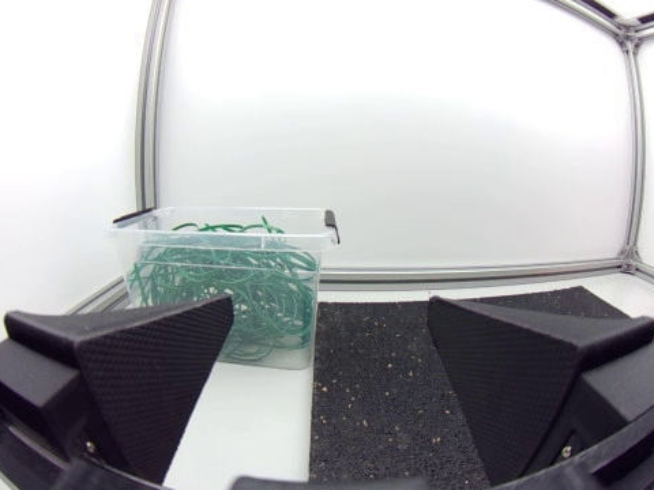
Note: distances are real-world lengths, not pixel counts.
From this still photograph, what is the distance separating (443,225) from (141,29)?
78.7 cm

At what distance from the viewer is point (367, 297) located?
22.96 inches

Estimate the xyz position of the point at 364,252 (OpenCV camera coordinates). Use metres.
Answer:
(0.079, 0.016, 0.647)

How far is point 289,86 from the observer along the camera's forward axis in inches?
21.93

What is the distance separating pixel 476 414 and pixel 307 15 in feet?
2.271

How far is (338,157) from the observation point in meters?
0.596

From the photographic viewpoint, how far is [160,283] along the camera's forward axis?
12.81 inches

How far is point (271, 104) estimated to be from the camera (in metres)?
0.566

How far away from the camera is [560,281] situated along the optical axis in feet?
2.021

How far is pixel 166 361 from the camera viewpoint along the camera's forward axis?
2.60 inches

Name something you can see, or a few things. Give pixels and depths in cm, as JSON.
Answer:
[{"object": "bin", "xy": [263, 289], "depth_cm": 32.2}]

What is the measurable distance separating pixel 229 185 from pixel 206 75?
0.813 ft

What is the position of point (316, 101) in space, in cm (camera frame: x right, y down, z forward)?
(-2.1, -28.4, 56.6)

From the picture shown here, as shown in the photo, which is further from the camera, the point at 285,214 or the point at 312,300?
the point at 285,214

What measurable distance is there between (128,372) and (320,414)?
26.2 cm

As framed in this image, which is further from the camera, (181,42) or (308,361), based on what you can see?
(181,42)

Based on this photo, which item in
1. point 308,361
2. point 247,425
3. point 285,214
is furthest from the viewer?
point 285,214

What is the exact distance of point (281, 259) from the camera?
1.014ft
